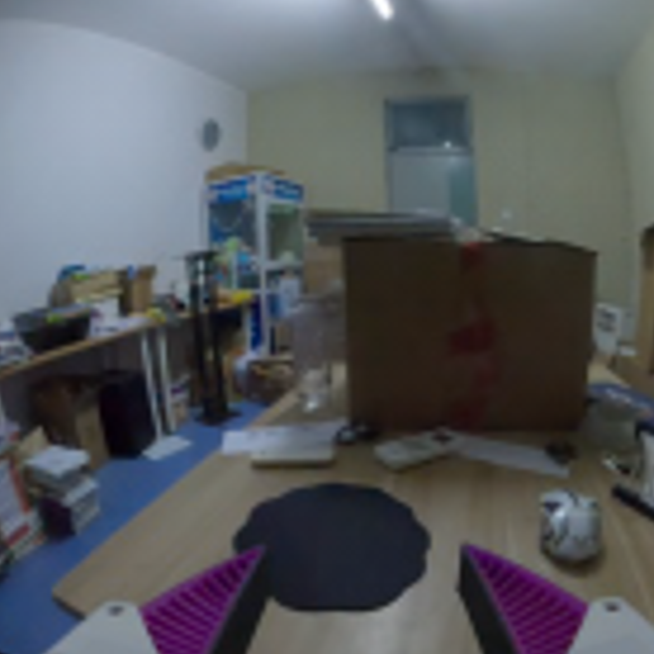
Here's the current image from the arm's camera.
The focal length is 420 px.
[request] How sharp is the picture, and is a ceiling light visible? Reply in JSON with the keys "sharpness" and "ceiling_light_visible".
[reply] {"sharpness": "blurry", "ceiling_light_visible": true}
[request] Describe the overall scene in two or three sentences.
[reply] The view is of a cluttered workroom with a wooden table in front, holding a big cardboard box, a dark rounded mat and some small items. Two gripper fingers reach in from the bottom edge. Behind the table are another long desk, a shelving unit, piles of things on the floor and a door in the far wall.
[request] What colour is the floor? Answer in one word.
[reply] Blue
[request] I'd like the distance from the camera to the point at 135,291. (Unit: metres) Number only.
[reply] 2.47
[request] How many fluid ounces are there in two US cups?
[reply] Two US cups hold 16 US fluid ounces.
